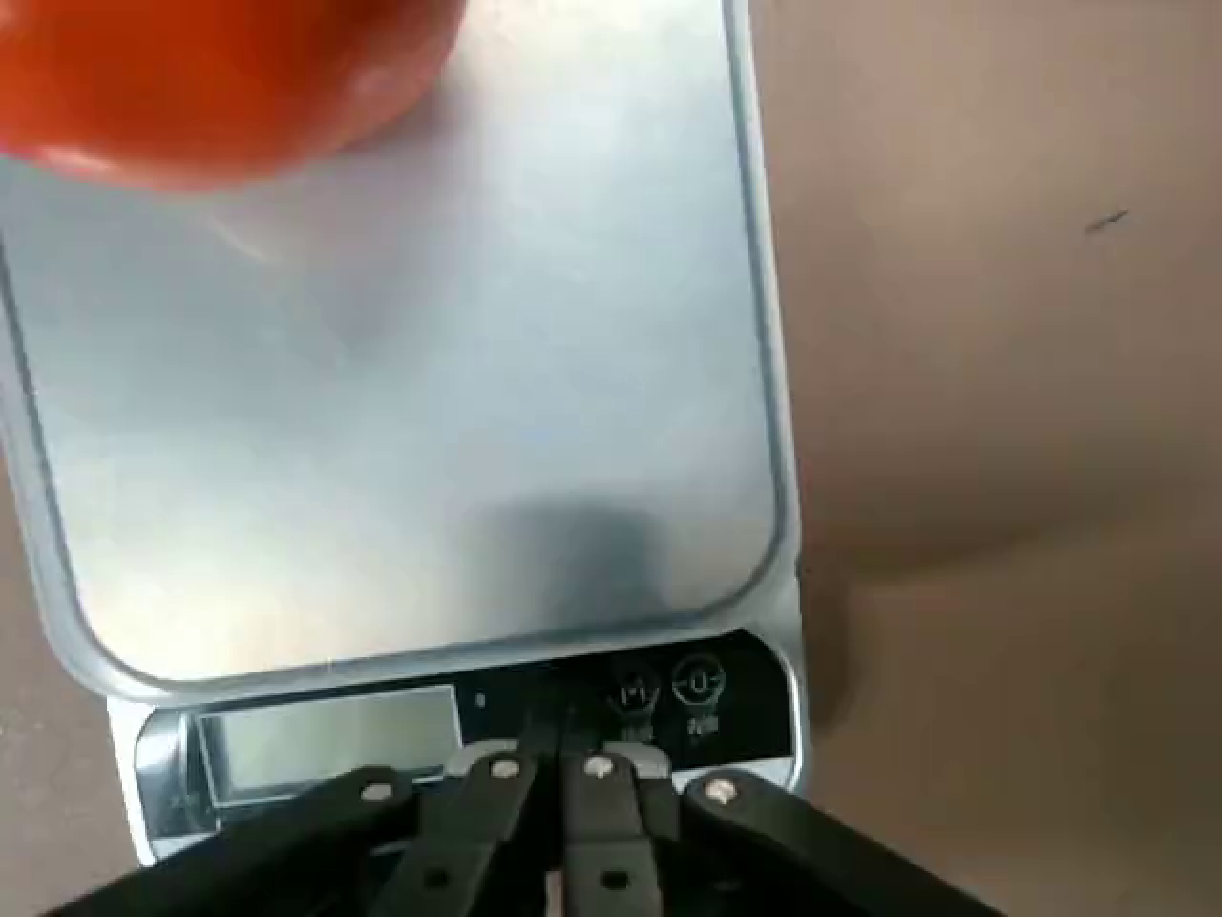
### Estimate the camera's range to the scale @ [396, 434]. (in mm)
139 millimetres

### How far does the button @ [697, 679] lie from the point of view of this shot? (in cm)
16.2 centimetres

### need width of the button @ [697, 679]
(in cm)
1.1 centimetres

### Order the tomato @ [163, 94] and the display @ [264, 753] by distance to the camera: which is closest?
The tomato

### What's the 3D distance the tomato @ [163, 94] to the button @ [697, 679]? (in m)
0.137 metres

